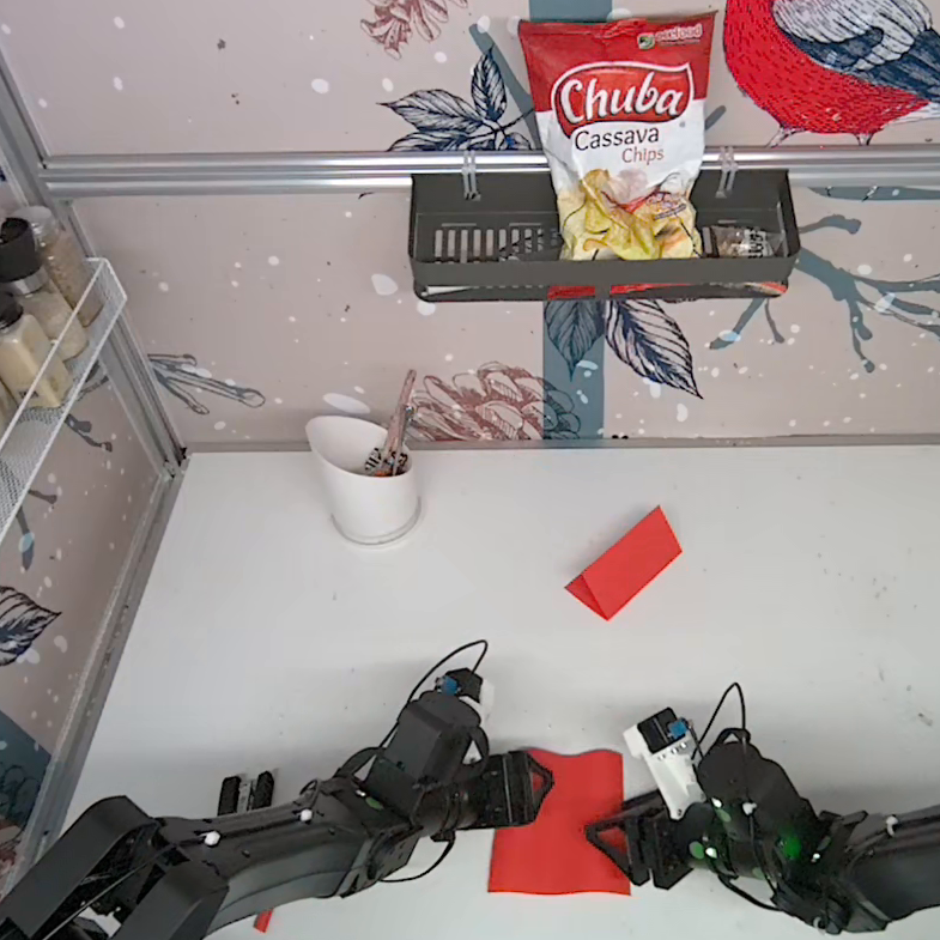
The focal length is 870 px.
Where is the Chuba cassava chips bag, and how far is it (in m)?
(622, 102), 0.815 m
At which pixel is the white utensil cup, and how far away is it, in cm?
(364, 507), 109.1 cm
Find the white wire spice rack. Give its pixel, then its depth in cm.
(17, 311), 77.1 cm
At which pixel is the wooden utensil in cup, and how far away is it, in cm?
(392, 459), 111.1 cm
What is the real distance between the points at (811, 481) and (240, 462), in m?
0.813
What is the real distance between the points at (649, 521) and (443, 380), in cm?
35.9
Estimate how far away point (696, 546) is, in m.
1.109
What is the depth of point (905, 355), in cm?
120.5
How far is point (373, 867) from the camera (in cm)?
65.4
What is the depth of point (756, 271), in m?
0.910
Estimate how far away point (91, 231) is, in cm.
101.2
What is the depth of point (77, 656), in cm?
106.8
